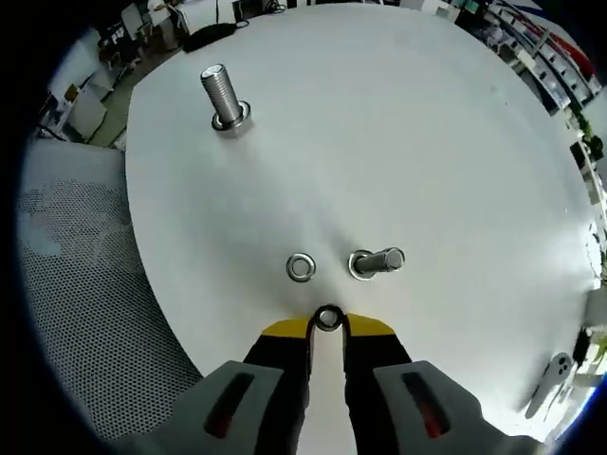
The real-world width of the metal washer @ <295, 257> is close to 0.7 inches.
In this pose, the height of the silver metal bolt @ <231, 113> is 2.6 inches.
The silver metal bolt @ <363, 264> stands 2.4 inches high.
